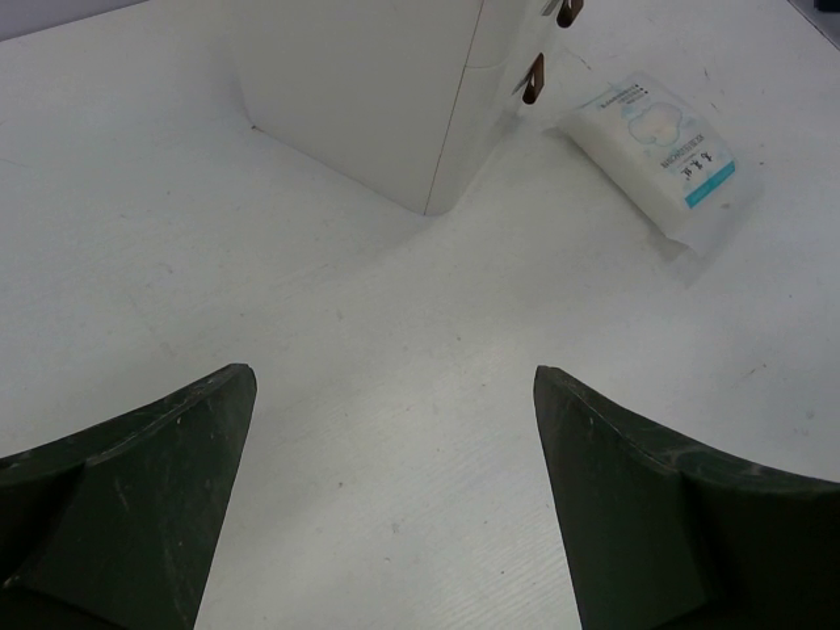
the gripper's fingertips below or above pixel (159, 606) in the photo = above
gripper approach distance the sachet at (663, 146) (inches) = 12
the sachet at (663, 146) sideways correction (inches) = 8 right
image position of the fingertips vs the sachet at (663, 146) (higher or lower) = lower
